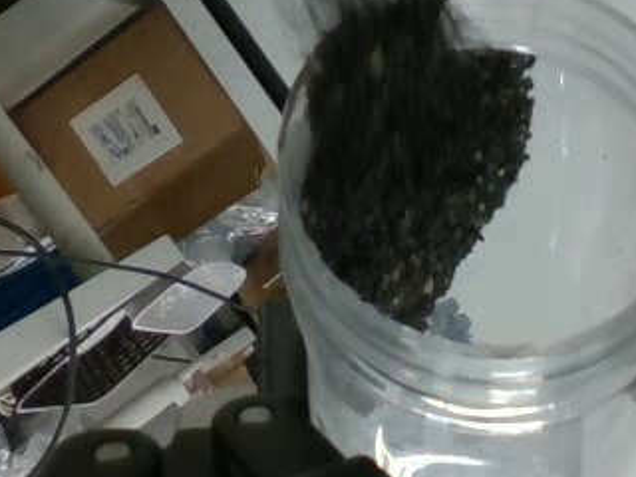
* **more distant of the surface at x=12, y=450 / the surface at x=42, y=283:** The surface at x=12, y=450
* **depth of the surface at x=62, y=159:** 1.41 metres
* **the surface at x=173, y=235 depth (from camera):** 1.41 metres
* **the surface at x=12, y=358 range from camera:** 0.94 metres
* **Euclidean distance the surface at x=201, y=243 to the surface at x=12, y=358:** 0.53 metres
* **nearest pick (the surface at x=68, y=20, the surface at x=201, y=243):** The surface at x=68, y=20
